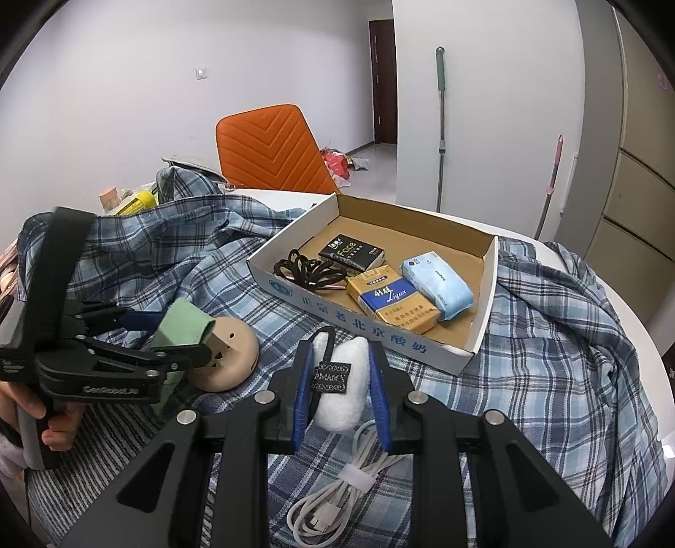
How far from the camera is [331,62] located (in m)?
2.235

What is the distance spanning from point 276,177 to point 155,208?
2.180 feet

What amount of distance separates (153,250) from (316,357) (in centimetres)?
34.4

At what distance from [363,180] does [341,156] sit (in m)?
0.358

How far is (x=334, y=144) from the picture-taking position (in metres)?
2.911

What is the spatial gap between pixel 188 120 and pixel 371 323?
73.74 inches

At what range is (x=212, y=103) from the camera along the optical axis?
54.41 inches

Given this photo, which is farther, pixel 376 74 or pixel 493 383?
pixel 376 74

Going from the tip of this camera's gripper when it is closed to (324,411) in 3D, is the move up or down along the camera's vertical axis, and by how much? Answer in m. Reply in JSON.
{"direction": "down", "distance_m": 0.019}

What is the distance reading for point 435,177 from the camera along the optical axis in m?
1.229

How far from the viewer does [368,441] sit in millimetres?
155

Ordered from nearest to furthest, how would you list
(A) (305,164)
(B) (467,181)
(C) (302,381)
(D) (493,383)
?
(C) (302,381) → (D) (493,383) → (A) (305,164) → (B) (467,181)

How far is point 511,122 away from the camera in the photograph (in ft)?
2.720

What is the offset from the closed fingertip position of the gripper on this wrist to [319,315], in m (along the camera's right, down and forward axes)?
(-0.018, -0.003, 0.124)

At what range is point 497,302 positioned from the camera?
10.07 inches

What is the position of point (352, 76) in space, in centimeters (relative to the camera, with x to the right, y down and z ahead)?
(21.7, -275.5, 266.4)

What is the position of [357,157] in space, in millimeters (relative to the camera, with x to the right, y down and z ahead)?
(295, -1697, 3238)

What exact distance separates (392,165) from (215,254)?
3073 millimetres

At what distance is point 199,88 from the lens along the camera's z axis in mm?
1226

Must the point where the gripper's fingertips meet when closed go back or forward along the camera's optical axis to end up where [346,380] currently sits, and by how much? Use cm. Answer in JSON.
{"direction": "back", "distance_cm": 2.3}

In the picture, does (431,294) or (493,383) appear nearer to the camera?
(493,383)

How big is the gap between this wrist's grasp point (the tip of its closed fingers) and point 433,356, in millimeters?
106

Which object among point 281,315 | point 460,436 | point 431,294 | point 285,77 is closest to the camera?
point 460,436

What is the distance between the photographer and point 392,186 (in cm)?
240.7

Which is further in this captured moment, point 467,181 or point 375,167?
point 375,167

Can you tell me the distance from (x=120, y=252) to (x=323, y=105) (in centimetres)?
294.2

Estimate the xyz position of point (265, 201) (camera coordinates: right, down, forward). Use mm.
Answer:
(-143, -162, 495)
